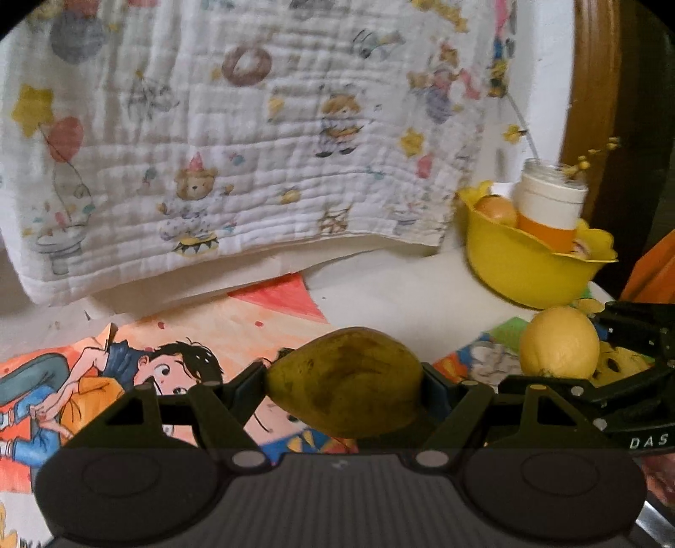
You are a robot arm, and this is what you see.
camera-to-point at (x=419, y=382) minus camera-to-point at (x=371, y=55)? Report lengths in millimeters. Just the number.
-78
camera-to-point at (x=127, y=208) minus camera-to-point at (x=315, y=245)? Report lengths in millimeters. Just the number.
-139
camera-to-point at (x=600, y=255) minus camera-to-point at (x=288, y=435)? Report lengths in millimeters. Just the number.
89
